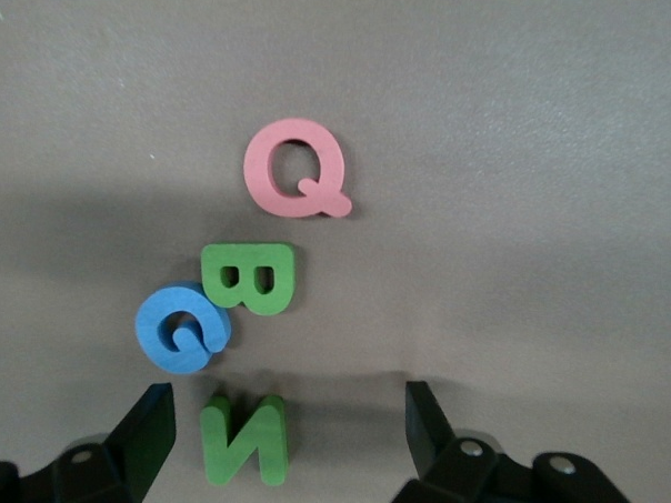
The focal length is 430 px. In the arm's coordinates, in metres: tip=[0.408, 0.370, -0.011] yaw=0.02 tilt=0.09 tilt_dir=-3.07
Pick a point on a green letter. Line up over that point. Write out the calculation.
Green letter: at (262, 433)
Spot straight below the gripper: (289, 394)
Offset right in the picture ≈ -0.007 m
Offset up in the picture ≈ -0.008 m
Picture right, in the arm's axes = (cos(yaw), sin(yaw)) = (cos(0.02), sin(0.02)) = (1.000, 0.020)
Picture up, in the arm's axes = (-sin(yaw), cos(yaw)) = (-0.020, 1.000)
Move = offset right × picture right + offset up × picture up = -0.007 × (1.000, 0.020) + (-0.008) × (-0.020, 1.000) = (-0.007, -0.008) m
Target = tip + move = (0.408, 0.370) + (-0.007, -0.008) = (0.401, 0.362) m
Length of the move = √((-0.007)² + (-0.008)²) = 0.011 m
Lined up already (within 0.02 m)? 0.011 < 0.02, so yes
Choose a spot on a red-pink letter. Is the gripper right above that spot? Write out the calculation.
Red-pink letter: at (323, 197)
Spot straight below the gripper: (289, 394)
Offset right in the picture ≈ 0.015 m
Offset up in the picture ≈ 0.075 m
Picture right, in the arm's axes = (cos(yaw), sin(yaw)) = (cos(0.02), sin(0.02)) = (1.000, 0.020)
Picture up, in the arm's axes = (-sin(yaw), cos(yaw)) = (-0.020, 1.000)
Move = offset right × picture right + offset up × picture up = 0.015 × (1.000, 0.020) + 0.075 × (-0.020, 1.000) = (0.013, 0.075) m
Target = tip + move = (0.408, 0.370) + (0.013, 0.075) = (0.421, 0.445) m
Length of the move = √(0.013² + 0.075²) = 0.076 m
Lined up (within 0.02 m)? 0.076 ≥ 0.02, so no
